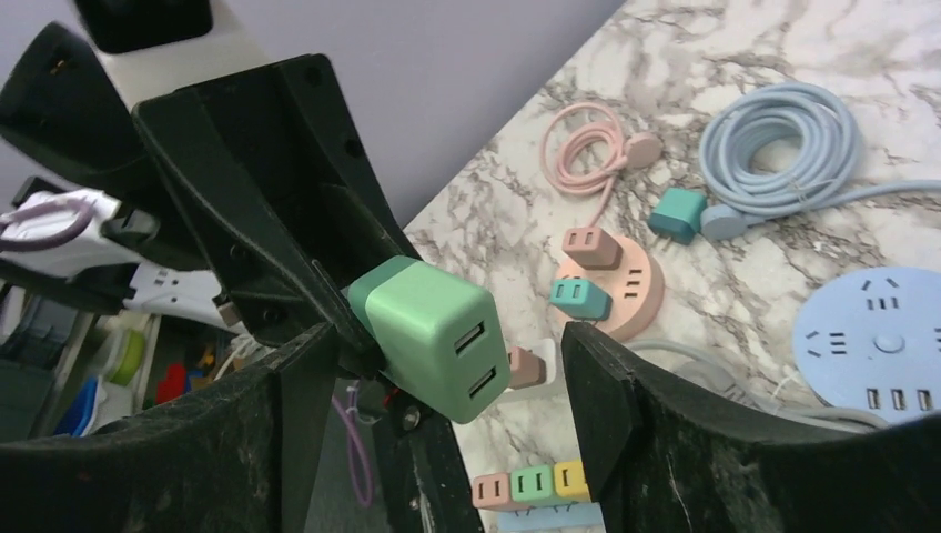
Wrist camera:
A laser rangefinder at the camera fires one pulse that strikes both the pink round socket hub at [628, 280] and the teal plug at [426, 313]. Does the reflection off the pink round socket hub come back earlier?

No.

Nudge the teal plug a little rightward in the picture: are the pink round socket hub and the teal plug then closer together or further apart?

Closer together.

If something struck the pink round socket hub on its left as seen in the photo, would the pink round socket hub move toward the middle or the edge of the frame?

The edge.

